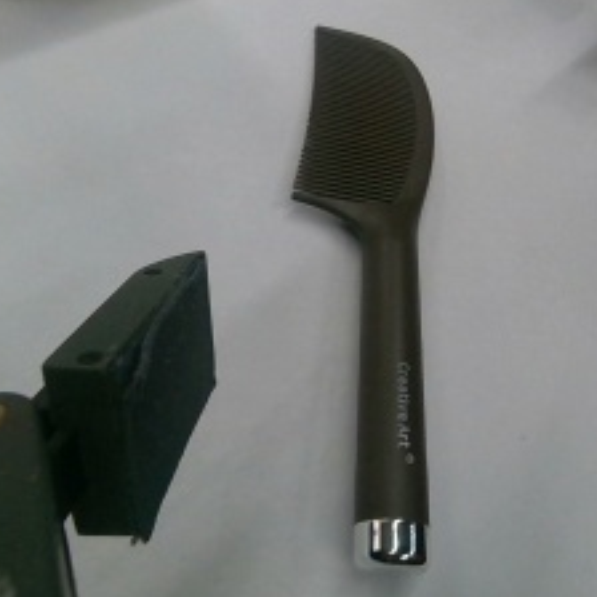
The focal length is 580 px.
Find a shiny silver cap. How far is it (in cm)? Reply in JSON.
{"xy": [393, 537], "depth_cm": 13.5}
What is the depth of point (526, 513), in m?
0.17
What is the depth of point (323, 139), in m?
0.22
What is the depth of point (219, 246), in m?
0.19
